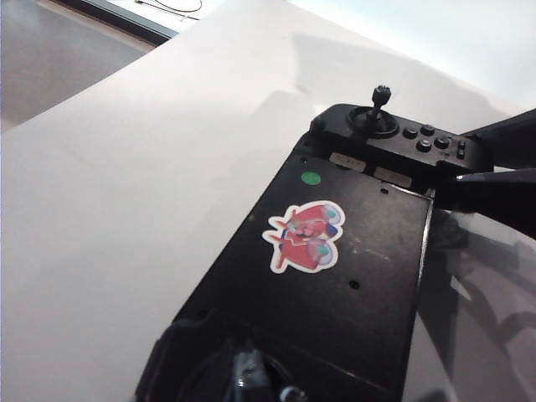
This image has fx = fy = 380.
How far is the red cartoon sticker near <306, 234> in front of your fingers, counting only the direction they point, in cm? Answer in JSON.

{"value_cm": 7.5}

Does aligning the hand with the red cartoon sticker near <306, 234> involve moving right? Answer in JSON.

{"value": true}

